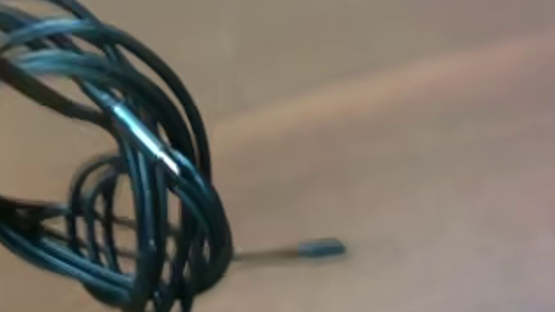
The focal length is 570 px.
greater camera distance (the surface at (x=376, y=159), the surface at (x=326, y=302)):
the surface at (x=376, y=159)
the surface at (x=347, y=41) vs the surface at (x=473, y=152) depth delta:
132 millimetres
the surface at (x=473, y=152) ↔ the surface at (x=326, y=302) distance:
203 millimetres
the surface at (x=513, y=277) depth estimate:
456 millimetres
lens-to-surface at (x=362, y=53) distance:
711 millimetres
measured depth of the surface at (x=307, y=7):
677 millimetres
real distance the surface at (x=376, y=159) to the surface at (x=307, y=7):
198 millimetres
